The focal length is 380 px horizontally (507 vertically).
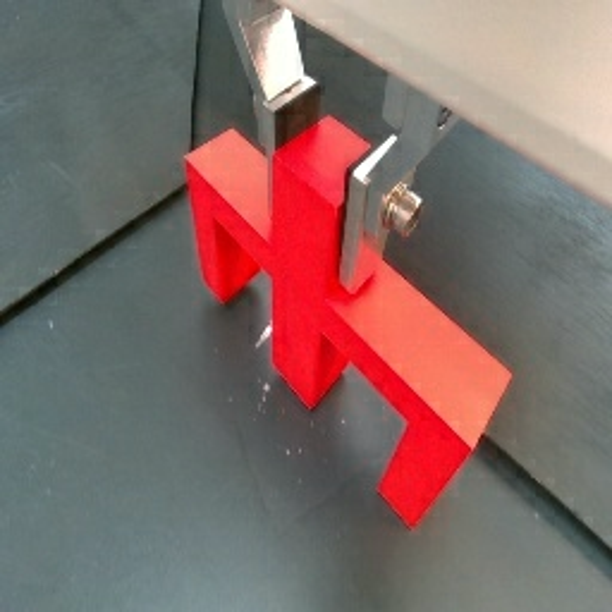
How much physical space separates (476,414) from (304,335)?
3.00 inches

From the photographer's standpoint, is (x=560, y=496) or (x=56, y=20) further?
(x=56, y=20)

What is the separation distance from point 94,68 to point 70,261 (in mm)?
100

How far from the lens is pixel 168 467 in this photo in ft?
0.601

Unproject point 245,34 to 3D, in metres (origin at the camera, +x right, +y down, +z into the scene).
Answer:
(-0.017, -0.066, 0.119)

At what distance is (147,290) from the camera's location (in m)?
0.242

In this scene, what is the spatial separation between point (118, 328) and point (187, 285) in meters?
0.046

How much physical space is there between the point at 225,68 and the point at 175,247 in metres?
0.108

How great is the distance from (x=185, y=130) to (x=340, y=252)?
201mm

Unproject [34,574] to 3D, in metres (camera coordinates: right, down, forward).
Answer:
(-0.113, 0.085, 0.158)

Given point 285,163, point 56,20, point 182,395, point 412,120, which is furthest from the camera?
point 56,20

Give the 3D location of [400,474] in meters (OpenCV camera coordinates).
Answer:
(0.044, 0.054, 0.162)

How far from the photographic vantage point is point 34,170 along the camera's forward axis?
0.231m

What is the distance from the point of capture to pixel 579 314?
0.553 ft

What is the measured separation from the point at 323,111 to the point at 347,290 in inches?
5.04

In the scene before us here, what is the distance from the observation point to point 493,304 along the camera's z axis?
0.186 m

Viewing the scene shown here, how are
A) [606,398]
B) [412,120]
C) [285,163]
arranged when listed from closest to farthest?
1. [412,120]
2. [285,163]
3. [606,398]

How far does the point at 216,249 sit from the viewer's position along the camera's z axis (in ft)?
0.693

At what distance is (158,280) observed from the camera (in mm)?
246

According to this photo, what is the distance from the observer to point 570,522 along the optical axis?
173mm

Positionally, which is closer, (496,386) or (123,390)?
(496,386)

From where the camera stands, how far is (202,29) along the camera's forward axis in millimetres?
291
